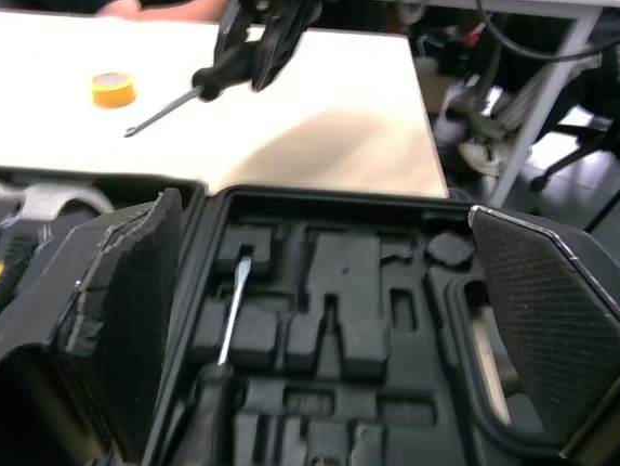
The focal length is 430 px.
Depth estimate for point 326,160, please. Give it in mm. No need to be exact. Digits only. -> 401
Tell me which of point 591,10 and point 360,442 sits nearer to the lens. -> point 360,442
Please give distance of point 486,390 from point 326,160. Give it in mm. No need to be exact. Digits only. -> 258
